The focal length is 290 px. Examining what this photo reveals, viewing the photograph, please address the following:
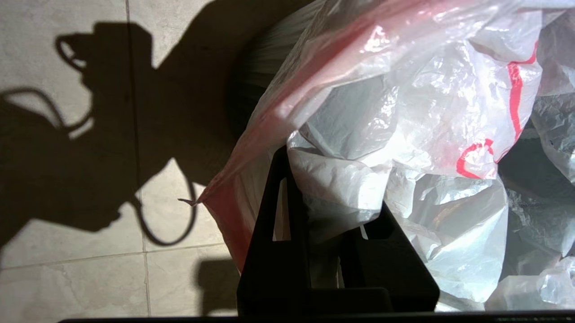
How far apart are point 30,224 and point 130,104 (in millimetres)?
176

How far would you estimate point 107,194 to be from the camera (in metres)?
0.342

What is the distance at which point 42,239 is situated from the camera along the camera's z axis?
333 millimetres

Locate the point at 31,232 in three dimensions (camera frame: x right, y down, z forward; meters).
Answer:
(-0.290, 0.074, 0.328)

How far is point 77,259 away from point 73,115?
0.176 metres

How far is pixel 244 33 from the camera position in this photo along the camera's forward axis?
343 mm

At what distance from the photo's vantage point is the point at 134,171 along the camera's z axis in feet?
1.131

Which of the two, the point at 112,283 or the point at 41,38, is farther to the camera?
the point at 112,283

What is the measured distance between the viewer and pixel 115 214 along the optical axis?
352mm

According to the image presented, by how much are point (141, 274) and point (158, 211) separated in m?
0.092

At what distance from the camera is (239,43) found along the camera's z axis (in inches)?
13.55

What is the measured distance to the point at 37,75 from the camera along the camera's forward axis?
0.290 metres

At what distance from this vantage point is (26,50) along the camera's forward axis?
28.2 cm

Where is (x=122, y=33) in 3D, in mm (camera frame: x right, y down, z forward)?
(-173, -138, 302)

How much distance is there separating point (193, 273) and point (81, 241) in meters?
0.147

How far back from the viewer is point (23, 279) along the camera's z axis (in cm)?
33.9

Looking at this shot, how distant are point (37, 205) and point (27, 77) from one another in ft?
0.450

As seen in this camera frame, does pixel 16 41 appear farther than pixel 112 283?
No

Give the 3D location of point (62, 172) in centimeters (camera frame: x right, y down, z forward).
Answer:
(-25.0, 0.6, 32.1)

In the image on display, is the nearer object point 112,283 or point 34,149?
point 34,149

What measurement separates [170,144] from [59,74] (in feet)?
0.417
